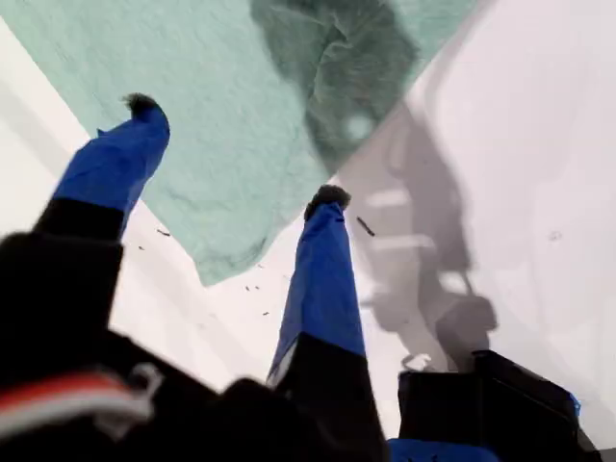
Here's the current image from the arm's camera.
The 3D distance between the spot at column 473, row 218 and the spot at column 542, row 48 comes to 9.2 centimetres.
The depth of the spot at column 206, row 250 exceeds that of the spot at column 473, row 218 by 8.8 centimetres.
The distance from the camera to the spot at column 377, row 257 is 30.6 centimetres.
